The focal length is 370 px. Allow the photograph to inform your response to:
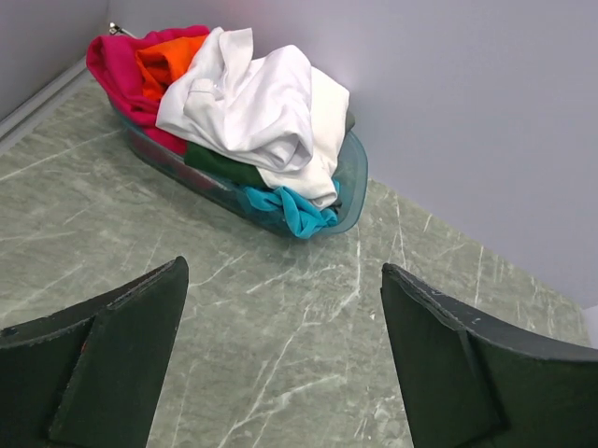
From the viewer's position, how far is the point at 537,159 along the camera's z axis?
2.045ft

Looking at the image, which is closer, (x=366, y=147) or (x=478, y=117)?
(x=478, y=117)

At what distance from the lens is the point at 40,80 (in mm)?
485

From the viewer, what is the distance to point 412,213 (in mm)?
722

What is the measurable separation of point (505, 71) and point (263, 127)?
0.385m

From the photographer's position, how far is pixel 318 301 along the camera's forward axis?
502 mm

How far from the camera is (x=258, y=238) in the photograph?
1.658ft

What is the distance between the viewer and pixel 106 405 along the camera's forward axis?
89mm

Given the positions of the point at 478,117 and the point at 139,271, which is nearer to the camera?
the point at 139,271

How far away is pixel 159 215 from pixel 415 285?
39.6 cm

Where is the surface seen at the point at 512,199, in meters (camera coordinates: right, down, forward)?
(0.411, -0.052, 0.693)

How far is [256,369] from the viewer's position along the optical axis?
0.413 meters

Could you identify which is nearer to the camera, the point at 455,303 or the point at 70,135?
the point at 455,303

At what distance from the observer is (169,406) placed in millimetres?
353

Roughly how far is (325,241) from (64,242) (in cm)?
34.3

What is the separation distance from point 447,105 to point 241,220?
378 mm

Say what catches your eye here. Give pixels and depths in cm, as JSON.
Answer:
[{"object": "plain white shirt", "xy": [245, 101], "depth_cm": 45.2}]

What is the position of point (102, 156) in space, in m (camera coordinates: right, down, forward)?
(-0.243, -0.087, 0.451)
